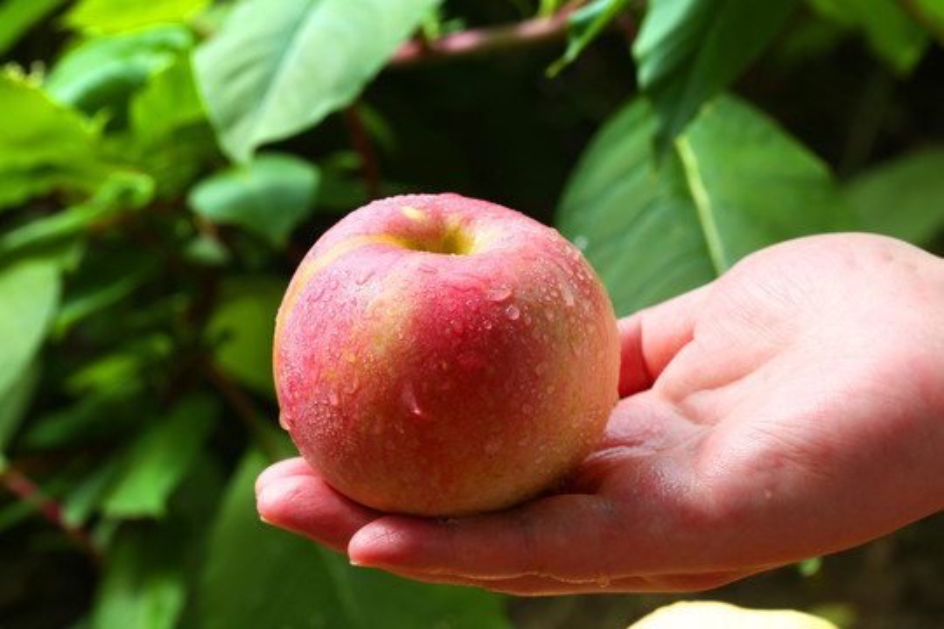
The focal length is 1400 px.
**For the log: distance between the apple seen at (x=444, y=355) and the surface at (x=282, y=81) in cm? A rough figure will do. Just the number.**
13

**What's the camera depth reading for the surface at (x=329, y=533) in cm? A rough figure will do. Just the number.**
32

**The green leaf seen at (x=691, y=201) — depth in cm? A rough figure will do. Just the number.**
42

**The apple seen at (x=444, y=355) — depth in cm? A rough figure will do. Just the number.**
30

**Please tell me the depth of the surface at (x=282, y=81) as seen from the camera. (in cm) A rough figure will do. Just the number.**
40

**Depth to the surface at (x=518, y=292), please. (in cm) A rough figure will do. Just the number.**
30

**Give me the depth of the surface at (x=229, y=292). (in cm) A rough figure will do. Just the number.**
53

